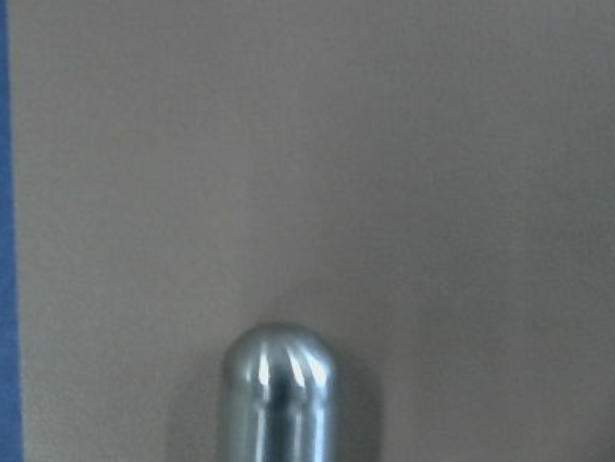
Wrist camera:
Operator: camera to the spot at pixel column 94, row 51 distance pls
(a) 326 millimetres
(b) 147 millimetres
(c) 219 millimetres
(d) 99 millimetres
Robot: b
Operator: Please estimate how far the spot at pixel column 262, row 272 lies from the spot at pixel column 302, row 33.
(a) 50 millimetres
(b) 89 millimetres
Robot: a
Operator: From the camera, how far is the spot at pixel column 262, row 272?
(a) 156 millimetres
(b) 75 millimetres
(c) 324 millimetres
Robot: a
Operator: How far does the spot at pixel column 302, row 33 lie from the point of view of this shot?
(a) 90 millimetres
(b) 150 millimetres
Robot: b
